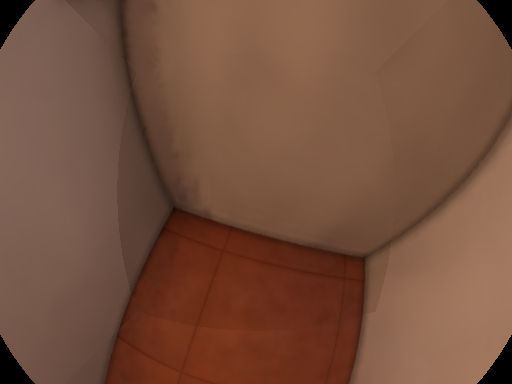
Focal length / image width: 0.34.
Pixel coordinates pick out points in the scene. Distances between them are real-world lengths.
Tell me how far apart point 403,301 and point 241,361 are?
49.7 centimetres

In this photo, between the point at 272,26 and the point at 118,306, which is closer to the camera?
the point at 272,26

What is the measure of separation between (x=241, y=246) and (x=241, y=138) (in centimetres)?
38.7

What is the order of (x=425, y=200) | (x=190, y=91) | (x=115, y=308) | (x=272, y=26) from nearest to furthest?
1. (x=272, y=26)
2. (x=190, y=91)
3. (x=425, y=200)
4. (x=115, y=308)

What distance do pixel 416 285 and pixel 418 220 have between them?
0.186m

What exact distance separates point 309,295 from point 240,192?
40.6 centimetres

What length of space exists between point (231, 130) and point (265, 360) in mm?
622

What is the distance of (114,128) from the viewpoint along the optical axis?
0.889 ft

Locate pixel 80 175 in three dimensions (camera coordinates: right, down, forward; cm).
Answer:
(-33.0, -3.1, 21.3)

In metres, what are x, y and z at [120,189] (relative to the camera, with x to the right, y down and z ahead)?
(-0.328, -0.006, 0.340)

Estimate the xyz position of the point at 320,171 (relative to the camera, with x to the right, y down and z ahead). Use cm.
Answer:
(13.0, -4.1, 33.8)

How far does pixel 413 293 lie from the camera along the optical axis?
11.08 inches

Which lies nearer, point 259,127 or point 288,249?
point 259,127

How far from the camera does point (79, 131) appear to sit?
0.609 ft

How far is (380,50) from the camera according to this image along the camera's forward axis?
139 millimetres

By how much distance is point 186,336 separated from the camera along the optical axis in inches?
14.72

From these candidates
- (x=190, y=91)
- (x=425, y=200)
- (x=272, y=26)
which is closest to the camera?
(x=272, y=26)

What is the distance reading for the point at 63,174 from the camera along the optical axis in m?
0.172

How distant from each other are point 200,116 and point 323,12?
27.4 cm

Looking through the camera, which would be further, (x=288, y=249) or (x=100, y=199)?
(x=288, y=249)

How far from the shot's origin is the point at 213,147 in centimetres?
36.1

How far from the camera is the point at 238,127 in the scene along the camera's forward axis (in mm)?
308

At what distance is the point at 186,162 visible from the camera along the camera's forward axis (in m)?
0.420
